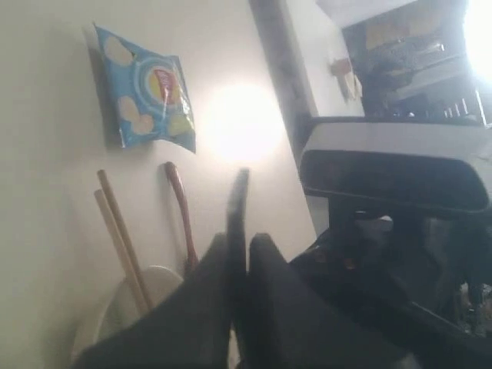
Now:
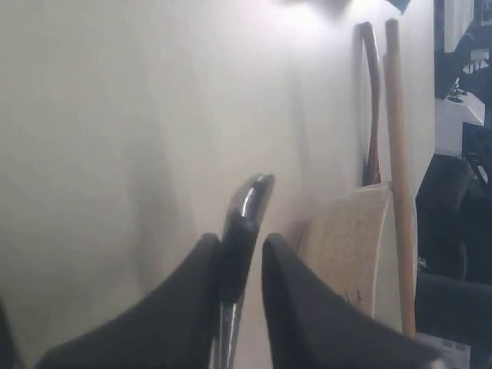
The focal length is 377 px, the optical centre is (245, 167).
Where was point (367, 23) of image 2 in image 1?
[169, 162]
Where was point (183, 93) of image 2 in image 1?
out of view
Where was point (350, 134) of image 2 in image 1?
[159, 244]
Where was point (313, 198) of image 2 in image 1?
[104, 297]
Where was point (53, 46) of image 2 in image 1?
out of view
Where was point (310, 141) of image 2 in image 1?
[98, 253]
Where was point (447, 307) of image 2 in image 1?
out of view
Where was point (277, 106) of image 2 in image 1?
[50, 231]
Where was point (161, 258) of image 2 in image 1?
out of view
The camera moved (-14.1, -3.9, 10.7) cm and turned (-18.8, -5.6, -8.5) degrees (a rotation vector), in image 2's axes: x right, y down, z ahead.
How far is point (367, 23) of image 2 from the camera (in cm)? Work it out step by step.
Same point in image 1: (169, 162)
Lens distortion: small
Without the rotation = (169, 162) rotated by (18.8, 5.6, 8.5) degrees = (214, 25)
Parallax in x = 214 − 367 = -153 px
Pixels from centre = 214 − 245 = -31 px
Depth = (focal length × move right − pixels from centre × move ahead) ÷ parallax = (377 × (-14.1) − (-31) × 10.7) ÷ (-153) = (-5315.7 − (-331.7)) ÷ (-153) = -4984 ÷ (-153) = 32.6 cm
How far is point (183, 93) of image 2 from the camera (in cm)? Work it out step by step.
Same point in image 1: out of view, so can't triangulate
Depth ≈ 14.3 cm
